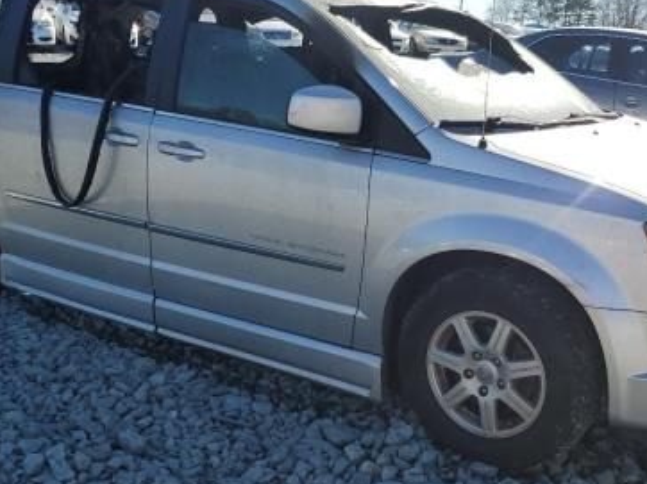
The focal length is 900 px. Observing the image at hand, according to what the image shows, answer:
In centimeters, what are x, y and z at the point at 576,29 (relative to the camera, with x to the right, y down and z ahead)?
(246, -207, 874)

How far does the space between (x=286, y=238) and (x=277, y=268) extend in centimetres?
14

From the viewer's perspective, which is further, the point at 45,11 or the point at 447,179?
the point at 45,11

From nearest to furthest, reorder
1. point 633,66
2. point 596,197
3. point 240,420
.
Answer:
point 596,197, point 240,420, point 633,66

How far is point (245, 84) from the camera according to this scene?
3894 millimetres

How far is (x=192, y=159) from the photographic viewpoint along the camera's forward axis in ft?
12.9

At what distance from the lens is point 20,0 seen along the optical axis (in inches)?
187

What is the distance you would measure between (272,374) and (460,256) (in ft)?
4.07

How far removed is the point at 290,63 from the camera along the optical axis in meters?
3.81

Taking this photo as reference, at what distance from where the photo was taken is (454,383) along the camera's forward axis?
11.3ft

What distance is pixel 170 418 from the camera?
374 cm

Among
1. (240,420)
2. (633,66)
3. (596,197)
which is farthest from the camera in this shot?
(633,66)

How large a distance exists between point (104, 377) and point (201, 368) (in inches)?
17.2

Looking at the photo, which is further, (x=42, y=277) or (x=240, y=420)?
(x=42, y=277)

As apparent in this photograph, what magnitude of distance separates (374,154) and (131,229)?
1.32m

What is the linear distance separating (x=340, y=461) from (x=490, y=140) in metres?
1.35

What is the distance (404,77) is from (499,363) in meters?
1.20

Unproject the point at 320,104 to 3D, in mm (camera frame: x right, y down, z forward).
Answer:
(-10, -521, 3419)

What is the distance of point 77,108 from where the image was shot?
4.32 metres

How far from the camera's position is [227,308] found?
394cm

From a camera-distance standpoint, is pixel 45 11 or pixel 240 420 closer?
pixel 240 420

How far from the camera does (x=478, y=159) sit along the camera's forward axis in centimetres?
331

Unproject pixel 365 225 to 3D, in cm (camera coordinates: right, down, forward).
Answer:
(16, -6, 350)
